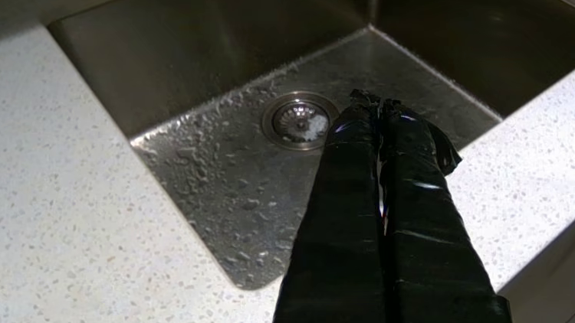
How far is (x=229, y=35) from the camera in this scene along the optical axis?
27.77 inches

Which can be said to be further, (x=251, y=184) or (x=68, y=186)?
(x=251, y=184)

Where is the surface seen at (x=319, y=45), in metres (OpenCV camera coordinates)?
(0.053, -0.191, 0.823)

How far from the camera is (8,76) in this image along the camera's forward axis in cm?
47.8

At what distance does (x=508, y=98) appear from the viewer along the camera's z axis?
2.285 ft

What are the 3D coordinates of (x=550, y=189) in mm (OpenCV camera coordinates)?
(206, 22, 375)

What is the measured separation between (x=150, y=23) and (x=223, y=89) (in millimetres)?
165

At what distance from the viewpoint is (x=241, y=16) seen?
0.70 meters

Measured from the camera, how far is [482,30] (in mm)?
684

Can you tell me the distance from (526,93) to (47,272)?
609mm

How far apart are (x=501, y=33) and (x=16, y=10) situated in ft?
1.93

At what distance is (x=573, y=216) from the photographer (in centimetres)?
35.8

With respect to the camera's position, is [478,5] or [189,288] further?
[478,5]

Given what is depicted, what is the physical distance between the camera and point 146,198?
1.248ft

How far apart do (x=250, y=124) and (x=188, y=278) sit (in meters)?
0.42

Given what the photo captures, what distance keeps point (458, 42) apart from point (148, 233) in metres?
0.56

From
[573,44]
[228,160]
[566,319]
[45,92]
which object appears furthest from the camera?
[566,319]

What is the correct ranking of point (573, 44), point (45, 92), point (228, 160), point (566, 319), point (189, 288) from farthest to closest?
point (566, 319)
point (228, 160)
point (573, 44)
point (45, 92)
point (189, 288)

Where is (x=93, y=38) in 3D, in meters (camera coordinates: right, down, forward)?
(-0.221, -0.141, 0.588)

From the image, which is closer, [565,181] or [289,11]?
[565,181]

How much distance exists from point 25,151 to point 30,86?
0.260ft

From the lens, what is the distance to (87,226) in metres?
0.37

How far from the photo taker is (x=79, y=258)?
0.35 m
